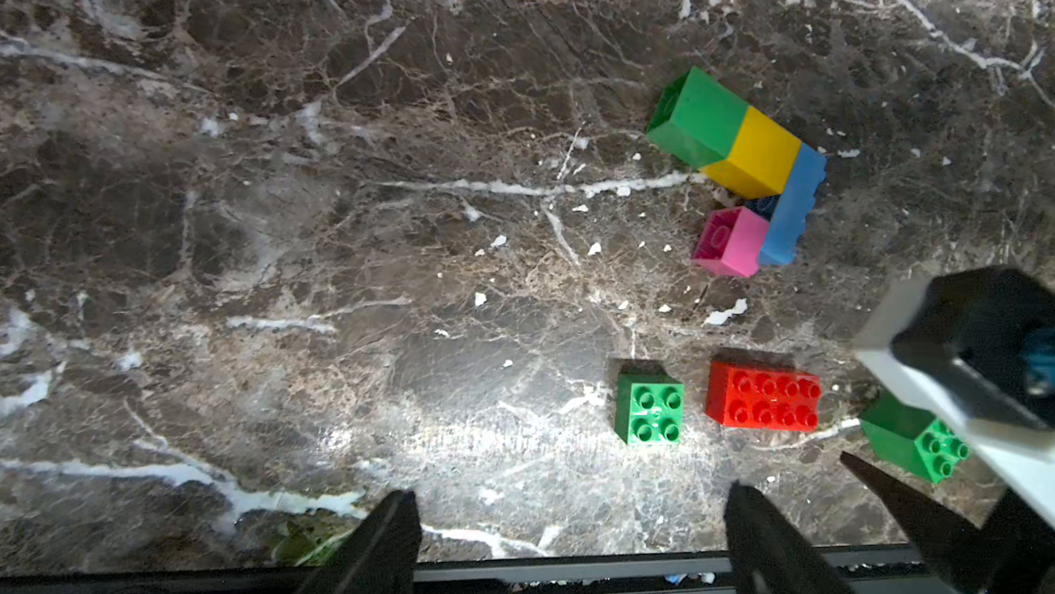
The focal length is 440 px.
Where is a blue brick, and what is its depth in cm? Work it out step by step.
Position in the image: (796, 198)
Opposite edges: (771, 265), (815, 150)
Size in pixels = √((815 − 771)² + (265 − 150)²) = 123 px
True size ≈ 6.6 cm
Distance = focal length × true size / size in pixels = 440 × 6.6 / 123 = 23.6 cm
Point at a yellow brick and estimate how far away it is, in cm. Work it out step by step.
Position in the image: (753, 171)
Opposite edges: (734, 144), (787, 181)
Size in pixels = √((787 − 734)² + (181 − 144)²) = 65 px
True size ≈ 3.7 cm
Distance = focal length × true size / size in pixels = 440 × 3.7 / 65 = 25.0 cm
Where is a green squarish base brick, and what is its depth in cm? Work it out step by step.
Position in the image: (648, 397)
Opposite edges: (616, 408), (682, 412)
Size in pixels = √((682 − 616)² + (412 − 408)²) = 66 px
True size ≈ 3.6 cm
Distance = focal length × true size / size in pixels = 440 × 3.6 / 66 = 24.0 cm
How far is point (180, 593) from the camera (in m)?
0.201
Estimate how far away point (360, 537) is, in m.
0.078
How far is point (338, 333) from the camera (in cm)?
21.8
